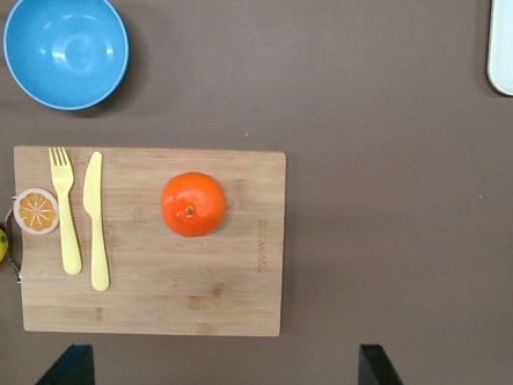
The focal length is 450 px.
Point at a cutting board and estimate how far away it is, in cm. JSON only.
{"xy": [214, 283], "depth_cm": 57.0}
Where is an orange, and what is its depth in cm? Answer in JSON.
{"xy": [195, 203], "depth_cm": 49.9}
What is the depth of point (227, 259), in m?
0.565
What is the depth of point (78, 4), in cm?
49.9
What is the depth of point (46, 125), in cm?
55.1
